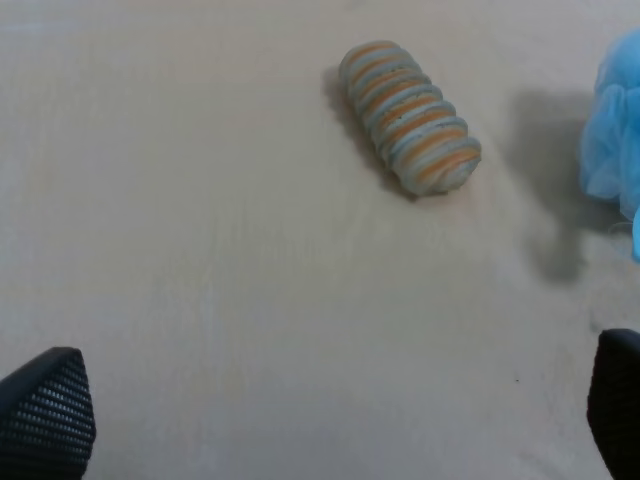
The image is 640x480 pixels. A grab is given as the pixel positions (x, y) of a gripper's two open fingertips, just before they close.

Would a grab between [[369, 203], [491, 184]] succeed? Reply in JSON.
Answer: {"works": false, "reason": "slips"}

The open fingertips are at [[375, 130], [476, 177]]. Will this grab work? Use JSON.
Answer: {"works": false, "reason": "finger_hits_object"}

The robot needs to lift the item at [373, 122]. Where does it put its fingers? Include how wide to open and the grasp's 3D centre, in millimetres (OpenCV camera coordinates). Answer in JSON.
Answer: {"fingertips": [[353, 144], [457, 111]], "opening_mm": 89, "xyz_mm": [64, -87, 466]}

